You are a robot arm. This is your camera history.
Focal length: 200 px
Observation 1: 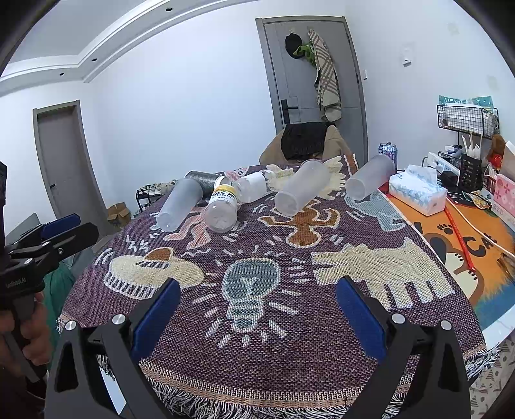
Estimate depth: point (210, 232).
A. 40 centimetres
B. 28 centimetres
A. 40 centimetres
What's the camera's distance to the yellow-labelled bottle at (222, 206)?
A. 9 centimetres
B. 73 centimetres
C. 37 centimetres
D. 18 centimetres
C. 37 centimetres
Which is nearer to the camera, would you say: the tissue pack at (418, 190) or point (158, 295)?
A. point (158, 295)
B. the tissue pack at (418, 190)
A. point (158, 295)
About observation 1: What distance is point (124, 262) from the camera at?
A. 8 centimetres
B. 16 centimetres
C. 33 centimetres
C. 33 centimetres
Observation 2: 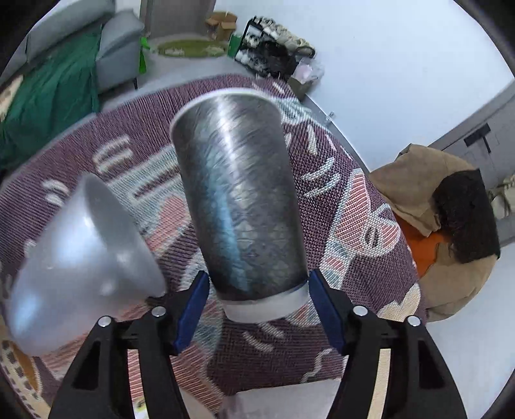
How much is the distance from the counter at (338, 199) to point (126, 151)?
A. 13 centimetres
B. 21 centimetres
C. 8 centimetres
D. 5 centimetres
B. 21 centimetres
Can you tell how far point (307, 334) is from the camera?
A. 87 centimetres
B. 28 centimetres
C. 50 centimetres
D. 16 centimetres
D. 16 centimetres
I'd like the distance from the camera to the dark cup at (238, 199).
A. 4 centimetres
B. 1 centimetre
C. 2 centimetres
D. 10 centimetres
D. 10 centimetres
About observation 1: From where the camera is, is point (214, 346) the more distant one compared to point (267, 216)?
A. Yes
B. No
B. No
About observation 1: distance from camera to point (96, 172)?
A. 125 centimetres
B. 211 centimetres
B. 211 centimetres
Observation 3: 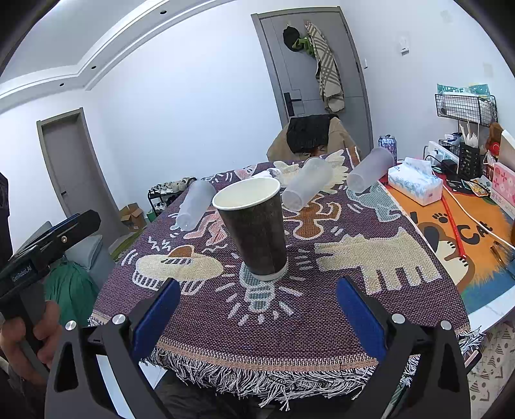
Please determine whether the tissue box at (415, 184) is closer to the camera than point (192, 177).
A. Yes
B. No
A. Yes
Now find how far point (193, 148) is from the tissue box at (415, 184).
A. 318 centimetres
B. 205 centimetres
B. 205 centimetres
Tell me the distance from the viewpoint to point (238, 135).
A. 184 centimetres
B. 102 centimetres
A. 184 centimetres
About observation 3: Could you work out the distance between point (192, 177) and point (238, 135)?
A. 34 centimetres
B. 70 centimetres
B. 70 centimetres
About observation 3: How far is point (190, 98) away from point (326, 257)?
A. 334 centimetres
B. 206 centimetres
B. 206 centimetres
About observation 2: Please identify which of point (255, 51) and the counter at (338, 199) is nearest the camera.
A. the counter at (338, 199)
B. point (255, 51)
A. the counter at (338, 199)
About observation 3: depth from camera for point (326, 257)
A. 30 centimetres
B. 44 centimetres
A. 30 centimetres
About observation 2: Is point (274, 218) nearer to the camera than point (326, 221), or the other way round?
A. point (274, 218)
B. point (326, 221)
A. point (274, 218)
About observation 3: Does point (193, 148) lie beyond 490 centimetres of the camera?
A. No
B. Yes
A. No
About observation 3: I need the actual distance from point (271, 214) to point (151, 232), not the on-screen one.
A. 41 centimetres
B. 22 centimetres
A. 41 centimetres
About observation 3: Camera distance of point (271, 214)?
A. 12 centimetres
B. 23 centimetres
B. 23 centimetres
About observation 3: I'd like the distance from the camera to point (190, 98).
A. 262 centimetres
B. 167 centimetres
B. 167 centimetres
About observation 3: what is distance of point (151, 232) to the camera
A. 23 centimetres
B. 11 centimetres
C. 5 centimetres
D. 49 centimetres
D. 49 centimetres
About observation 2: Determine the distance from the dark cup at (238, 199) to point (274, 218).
2 centimetres.
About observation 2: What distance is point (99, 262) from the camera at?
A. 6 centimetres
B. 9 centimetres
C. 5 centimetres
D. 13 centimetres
A. 6 centimetres
